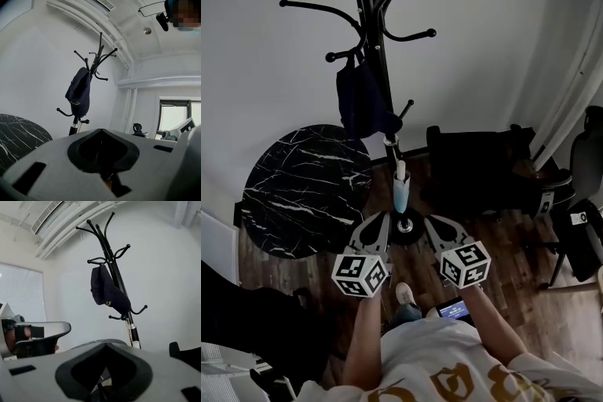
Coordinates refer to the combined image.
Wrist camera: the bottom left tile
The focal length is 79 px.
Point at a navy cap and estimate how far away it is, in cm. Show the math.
Position in the image: (107, 292)
Edges: (95, 302), (117, 287)
Span in the image = sqrt((117 - 95)**2 + (302 - 287)**2) = 27 px
Real span ~ 12.0 cm
Distance from the camera = focal length * real span / span in the image = 79 * 12.0 / 27 = 35.1 cm
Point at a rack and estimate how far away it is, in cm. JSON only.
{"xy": [108, 250], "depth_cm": 41.7}
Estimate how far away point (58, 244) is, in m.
1.39
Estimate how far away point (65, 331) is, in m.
0.14
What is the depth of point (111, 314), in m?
1.11
